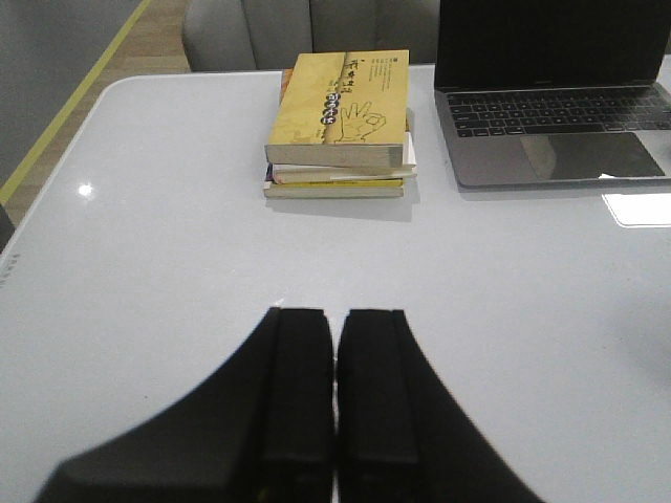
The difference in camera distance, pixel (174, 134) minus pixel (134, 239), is 140 mm.
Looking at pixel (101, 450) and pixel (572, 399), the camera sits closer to pixel (101, 450).
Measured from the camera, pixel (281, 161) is 552 mm away.
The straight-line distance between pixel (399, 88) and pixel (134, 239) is 338 mm.
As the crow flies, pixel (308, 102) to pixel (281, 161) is 90 mm.
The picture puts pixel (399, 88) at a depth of 599 mm.
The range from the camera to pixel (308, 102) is 595 mm.
